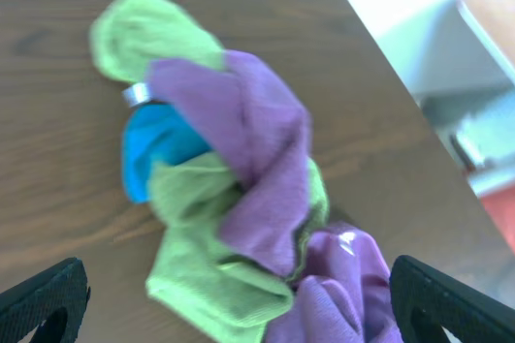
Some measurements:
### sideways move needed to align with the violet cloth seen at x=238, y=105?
right 0.3 centimetres

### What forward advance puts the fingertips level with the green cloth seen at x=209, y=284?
14.8 centimetres

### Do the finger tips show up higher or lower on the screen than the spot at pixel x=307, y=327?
higher

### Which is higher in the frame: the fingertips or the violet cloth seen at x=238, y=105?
the violet cloth seen at x=238, y=105

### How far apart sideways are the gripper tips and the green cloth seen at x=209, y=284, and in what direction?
left 2.3 centimetres

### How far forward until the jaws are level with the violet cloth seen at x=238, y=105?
24.4 centimetres

